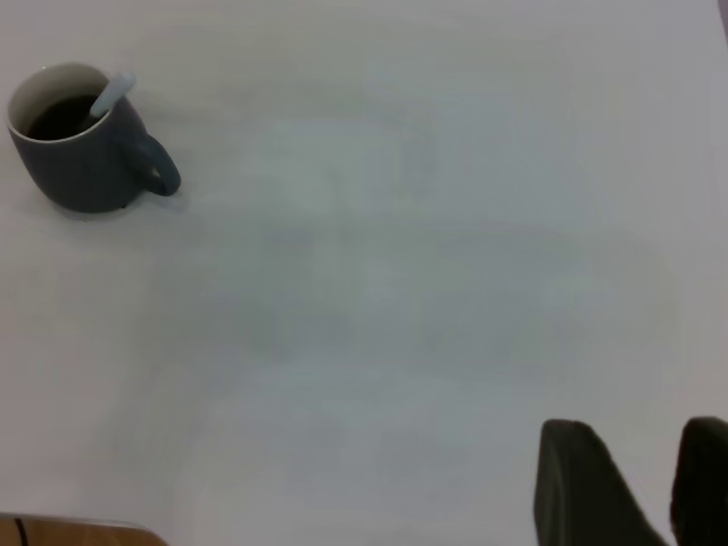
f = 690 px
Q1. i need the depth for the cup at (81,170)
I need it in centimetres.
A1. 52.4 centimetres

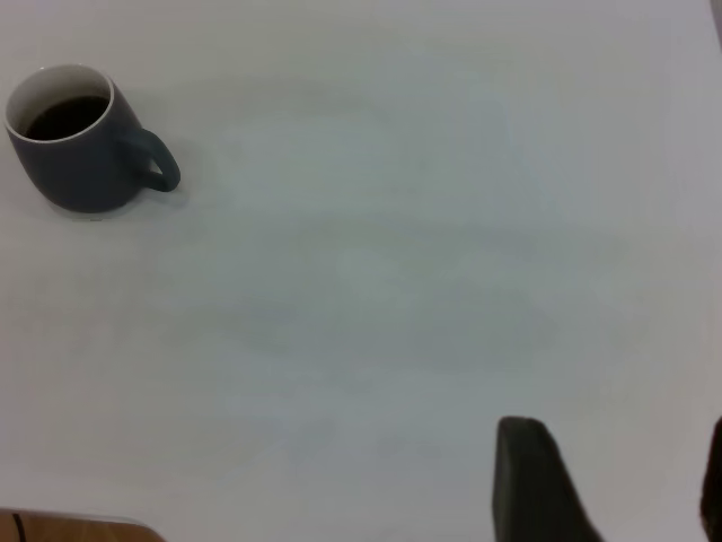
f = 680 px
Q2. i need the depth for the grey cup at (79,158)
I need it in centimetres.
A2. 51.5 centimetres

